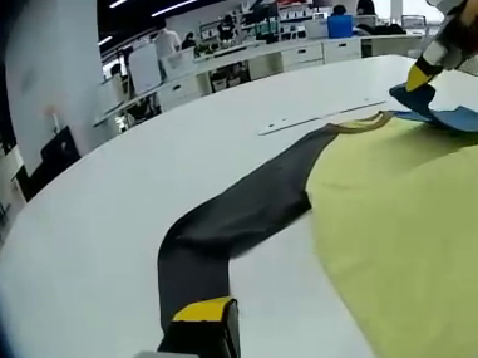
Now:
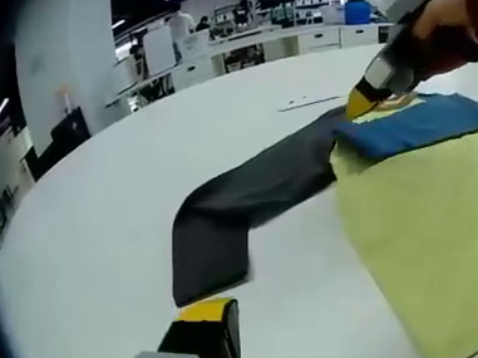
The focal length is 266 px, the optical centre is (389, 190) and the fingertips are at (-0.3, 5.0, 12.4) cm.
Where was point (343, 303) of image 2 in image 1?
[319, 333]
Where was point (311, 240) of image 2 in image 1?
[287, 272]
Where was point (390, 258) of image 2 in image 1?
[365, 286]
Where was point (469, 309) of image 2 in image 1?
[444, 334]
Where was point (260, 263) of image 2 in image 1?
[241, 295]
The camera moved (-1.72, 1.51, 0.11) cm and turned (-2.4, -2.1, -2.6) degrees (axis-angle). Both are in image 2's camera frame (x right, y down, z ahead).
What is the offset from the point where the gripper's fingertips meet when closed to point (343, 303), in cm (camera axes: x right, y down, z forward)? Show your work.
Match in image 1: (319, 333)
Lens distortion: too large to triangulate
Estimated depth ≈ 18.4 cm
Right of the camera ≈ -3.5 cm
Down from the camera ≈ 8.4 cm
From the fingertips = (right, down, depth) − fingertips = (-3.5, 8.4, 18.4) − (-0.3, 5.0, 12.4) = (-3.2, 3.4, 6.0) cm
Between the fingers? no
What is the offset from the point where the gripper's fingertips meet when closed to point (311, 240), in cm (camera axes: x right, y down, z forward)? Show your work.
Match in image 1: (287, 272)
Lens distortion: too large to triangulate
Estimated depth ≈ 23.1 cm
Right of the camera ≈ -7.1 cm
Down from the camera ≈ 4.5 cm
From the fingertips = (right, down, depth) − fingertips = (-7.1, 4.5, 23.1) − (-0.3, 5.0, 12.4) = (-6.8, -0.5, 10.7) cm
Between the fingers? no
